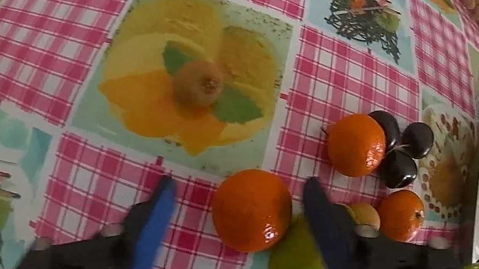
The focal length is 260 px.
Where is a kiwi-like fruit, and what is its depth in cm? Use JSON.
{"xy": [198, 80], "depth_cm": 12.6}
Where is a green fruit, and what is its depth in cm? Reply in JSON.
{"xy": [296, 260], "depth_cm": 10.4}
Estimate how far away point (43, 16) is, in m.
0.139
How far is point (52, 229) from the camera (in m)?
0.107
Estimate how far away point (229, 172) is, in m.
0.139
